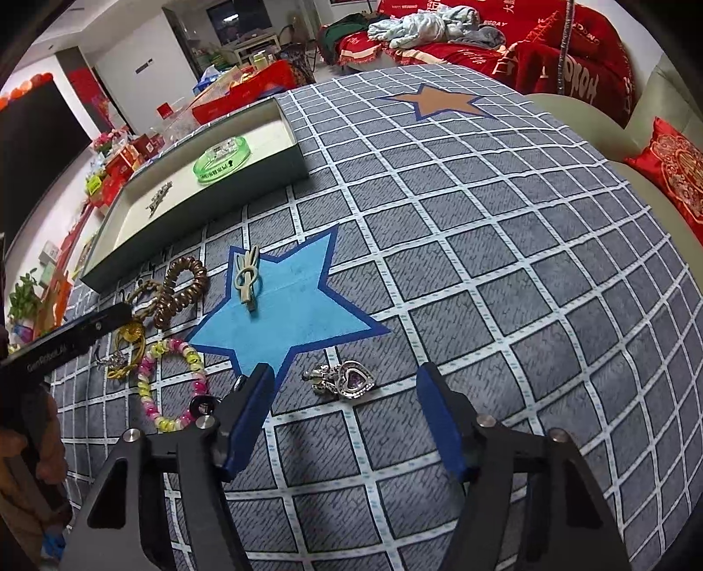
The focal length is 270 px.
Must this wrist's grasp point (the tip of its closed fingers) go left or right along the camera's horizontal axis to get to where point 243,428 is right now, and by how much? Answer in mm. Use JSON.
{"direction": "left", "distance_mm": 33}

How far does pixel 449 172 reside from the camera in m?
0.194

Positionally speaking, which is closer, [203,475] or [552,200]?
[203,475]

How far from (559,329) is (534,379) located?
0.035m

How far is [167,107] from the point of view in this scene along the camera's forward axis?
24.64 inches

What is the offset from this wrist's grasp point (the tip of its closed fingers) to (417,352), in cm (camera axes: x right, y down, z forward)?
(3.6, -1.0, 0.4)

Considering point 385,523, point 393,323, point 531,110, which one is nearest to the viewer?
point 385,523

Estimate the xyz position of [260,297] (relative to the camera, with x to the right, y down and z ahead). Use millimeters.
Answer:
(-55, -2, 171)

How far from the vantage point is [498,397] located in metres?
0.110

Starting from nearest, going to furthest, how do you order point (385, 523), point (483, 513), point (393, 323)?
point (483, 513)
point (385, 523)
point (393, 323)

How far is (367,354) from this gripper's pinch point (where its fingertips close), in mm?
17

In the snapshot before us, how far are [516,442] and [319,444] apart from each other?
91 millimetres

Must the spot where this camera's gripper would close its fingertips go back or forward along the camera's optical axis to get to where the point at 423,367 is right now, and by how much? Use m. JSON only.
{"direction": "back", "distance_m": 0.022}

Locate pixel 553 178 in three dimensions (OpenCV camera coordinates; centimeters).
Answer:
(19.2, -11.2, 17.2)

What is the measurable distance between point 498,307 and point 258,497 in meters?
0.167

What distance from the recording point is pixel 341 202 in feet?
0.649

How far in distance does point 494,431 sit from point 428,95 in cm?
40.6

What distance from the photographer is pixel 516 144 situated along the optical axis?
203 millimetres

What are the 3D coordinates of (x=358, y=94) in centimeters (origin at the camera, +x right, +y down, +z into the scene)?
(2.2, -31.3, 32.3)

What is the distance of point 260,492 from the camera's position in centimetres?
11.1

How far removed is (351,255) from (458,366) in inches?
3.67

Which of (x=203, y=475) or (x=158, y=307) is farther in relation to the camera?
(x=158, y=307)

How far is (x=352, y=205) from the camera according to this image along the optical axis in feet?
0.637

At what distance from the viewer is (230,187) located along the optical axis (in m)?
0.203

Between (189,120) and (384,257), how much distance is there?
0.930 m

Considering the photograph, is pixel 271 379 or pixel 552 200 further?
pixel 552 200

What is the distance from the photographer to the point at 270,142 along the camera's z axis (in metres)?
0.281
